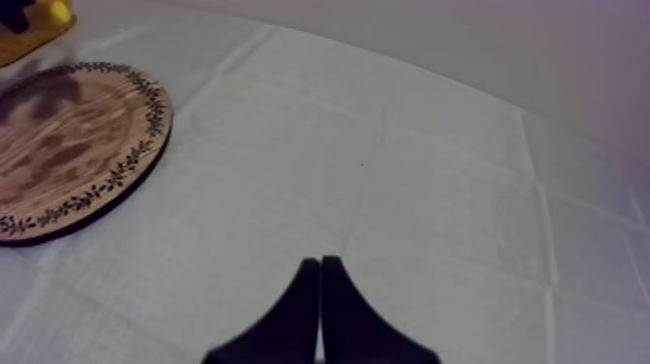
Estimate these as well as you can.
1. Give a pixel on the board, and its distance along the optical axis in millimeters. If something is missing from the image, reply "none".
<67, 145>, 320 mm
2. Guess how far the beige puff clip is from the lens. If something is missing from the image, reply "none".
none
